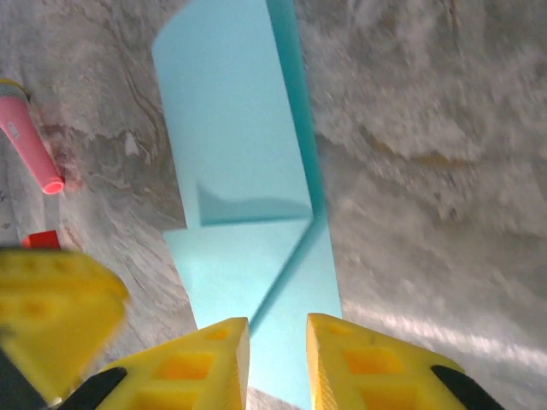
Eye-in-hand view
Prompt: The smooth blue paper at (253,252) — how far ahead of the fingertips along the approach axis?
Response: 76 millimeters

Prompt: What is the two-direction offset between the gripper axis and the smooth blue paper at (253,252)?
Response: 12 millimeters to the left, then 23 millimeters down

